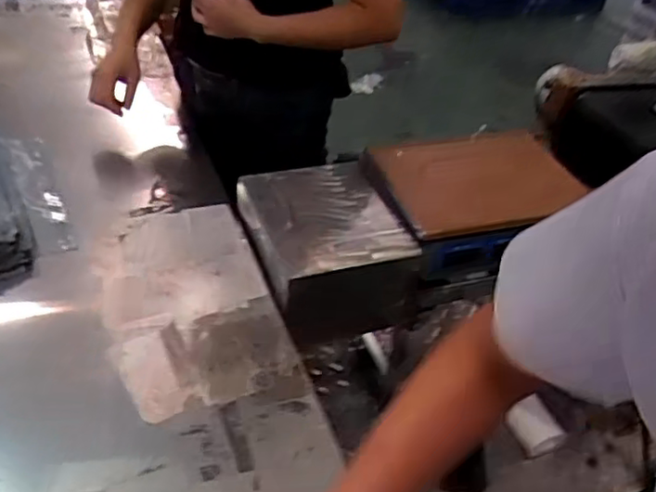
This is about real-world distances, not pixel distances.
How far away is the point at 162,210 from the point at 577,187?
0.837 m

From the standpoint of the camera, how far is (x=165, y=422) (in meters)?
0.747

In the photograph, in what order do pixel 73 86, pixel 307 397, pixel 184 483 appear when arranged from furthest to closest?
1. pixel 73 86
2. pixel 307 397
3. pixel 184 483

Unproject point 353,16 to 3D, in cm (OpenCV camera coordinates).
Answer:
(4.2, -38.8, 109.6)

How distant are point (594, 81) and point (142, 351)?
98.6 cm

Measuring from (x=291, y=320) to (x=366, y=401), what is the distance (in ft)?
1.182

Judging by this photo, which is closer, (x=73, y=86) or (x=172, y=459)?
(x=172, y=459)

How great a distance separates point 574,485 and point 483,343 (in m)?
0.720

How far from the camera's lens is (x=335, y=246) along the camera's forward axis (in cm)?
88.1

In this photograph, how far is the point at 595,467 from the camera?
1091 mm

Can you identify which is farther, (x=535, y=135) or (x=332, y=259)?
(x=535, y=135)

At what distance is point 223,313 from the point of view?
2.878 feet

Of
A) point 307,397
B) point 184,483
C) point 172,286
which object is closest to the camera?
point 184,483

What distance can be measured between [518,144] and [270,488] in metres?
0.831

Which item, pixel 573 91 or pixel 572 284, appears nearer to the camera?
pixel 572 284

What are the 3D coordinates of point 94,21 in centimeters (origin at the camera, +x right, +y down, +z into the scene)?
(-59.7, -57.2, 165.7)

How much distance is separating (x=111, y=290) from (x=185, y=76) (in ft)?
1.543

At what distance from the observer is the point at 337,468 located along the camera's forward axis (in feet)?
2.366

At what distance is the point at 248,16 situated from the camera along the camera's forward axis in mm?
1057

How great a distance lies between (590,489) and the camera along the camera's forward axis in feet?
3.513

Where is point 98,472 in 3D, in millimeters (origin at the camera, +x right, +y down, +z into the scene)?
(-243, 239, 686)

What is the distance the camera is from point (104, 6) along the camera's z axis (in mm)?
1668

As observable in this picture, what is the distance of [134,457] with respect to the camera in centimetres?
70.6
